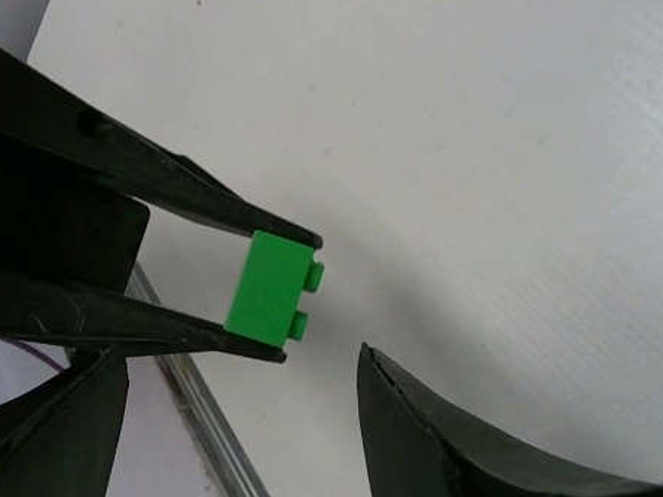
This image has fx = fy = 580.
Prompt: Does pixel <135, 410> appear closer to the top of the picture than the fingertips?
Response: No.

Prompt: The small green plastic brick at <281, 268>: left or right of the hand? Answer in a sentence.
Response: In this image, the small green plastic brick at <281, 268> sits on the gripper's right.

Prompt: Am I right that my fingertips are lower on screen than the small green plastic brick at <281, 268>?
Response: Yes.

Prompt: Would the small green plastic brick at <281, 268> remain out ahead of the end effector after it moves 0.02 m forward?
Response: Yes

